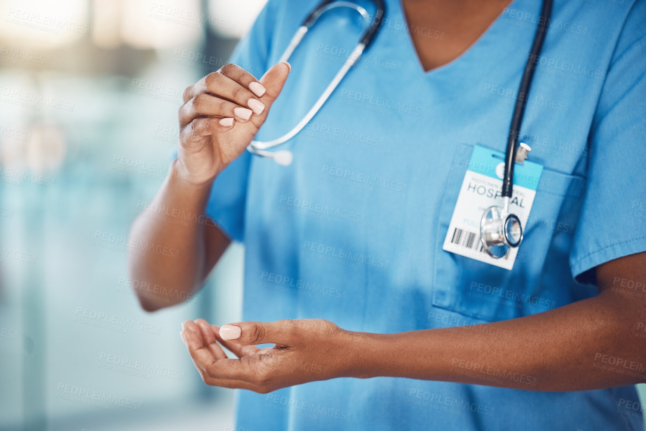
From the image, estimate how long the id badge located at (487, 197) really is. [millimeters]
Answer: 94
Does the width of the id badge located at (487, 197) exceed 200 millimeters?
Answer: no
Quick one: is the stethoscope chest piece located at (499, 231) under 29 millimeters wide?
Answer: no
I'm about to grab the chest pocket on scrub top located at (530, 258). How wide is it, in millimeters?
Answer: 141
